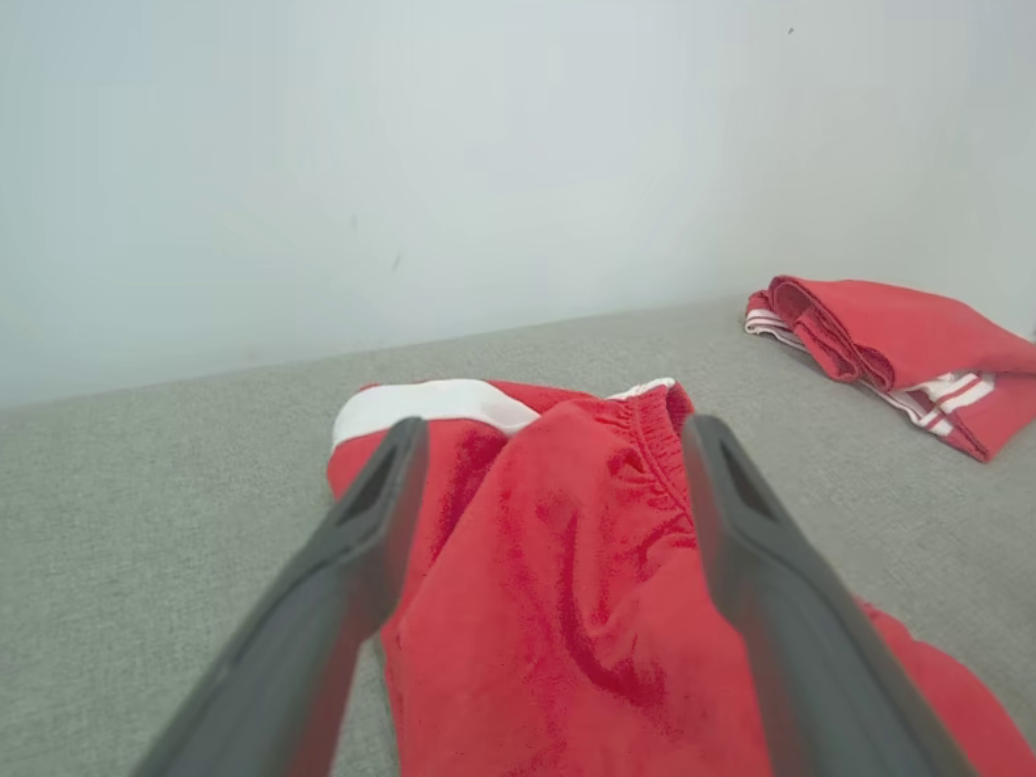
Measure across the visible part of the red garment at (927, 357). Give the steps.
Real span ~ 19.0 cm
Endpoints: (783, 276), (1034, 418)
Span in pixels = sqrt((1034 - 783)**2 + (418 - 276)**2) = 288 px
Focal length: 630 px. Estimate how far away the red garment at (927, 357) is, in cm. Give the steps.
Depth = focal length * real span / span in pixels = 630 * 19.0 / 288 = 41.6 cm
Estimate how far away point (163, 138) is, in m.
0.402
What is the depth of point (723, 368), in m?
0.436
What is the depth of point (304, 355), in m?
0.521
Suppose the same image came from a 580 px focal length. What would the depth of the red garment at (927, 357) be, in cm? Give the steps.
Depth = focal length * real span / span in pixels = 580 * 19.0 / 288 = 38.3 cm
